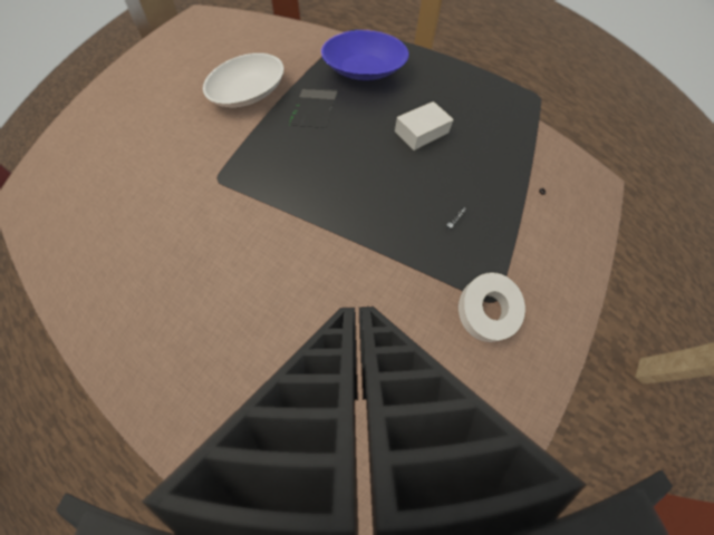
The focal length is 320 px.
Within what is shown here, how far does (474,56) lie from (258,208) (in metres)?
2.291

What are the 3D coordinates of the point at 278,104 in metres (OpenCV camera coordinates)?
(-0.117, -0.243, 0.429)

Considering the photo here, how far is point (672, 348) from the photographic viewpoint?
119.1 cm

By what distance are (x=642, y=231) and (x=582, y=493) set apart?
1.517 m

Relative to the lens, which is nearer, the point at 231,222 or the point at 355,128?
the point at 231,222

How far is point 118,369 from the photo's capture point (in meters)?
0.300

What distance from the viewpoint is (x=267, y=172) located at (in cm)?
38.6

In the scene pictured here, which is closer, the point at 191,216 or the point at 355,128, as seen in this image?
the point at 191,216

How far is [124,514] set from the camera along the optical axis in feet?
2.954

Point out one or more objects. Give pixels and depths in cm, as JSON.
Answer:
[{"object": "bolt", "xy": [455, 219], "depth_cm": 36.2}, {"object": "bowl", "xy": [243, 80], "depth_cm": 44.8}, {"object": "block", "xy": [423, 125], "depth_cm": 38.4}]

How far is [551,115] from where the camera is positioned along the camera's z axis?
1696mm

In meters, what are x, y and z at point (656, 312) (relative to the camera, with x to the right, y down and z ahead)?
(1.695, 0.256, 1.263)

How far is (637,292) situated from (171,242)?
2012 mm

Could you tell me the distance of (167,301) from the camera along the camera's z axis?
0.330 m

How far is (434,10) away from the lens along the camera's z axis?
1217 millimetres

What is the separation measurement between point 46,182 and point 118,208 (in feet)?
0.841

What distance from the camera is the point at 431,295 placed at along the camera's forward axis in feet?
1.111
